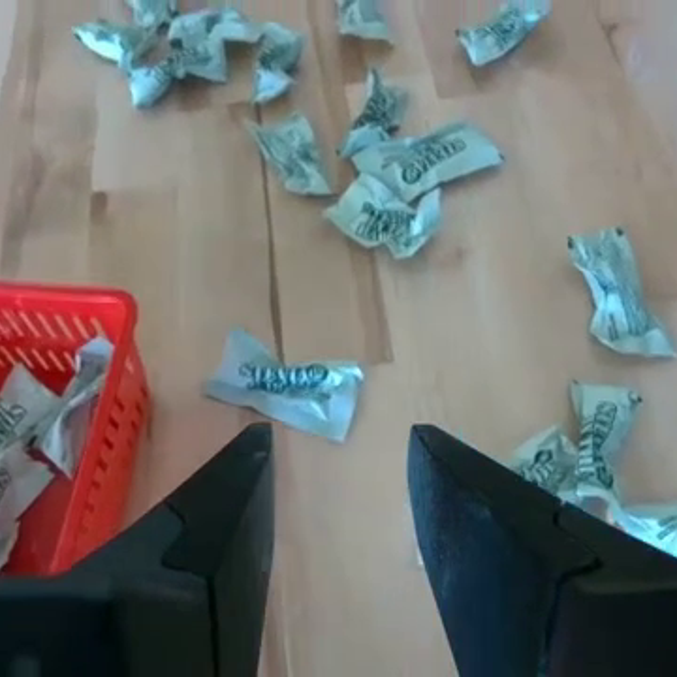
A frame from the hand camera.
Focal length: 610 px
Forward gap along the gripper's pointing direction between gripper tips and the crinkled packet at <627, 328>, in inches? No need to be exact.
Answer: Approximately 5 inches.
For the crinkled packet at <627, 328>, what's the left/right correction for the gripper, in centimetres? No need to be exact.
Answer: For the crinkled packet at <627, 328>: 12 centimetres to the right.
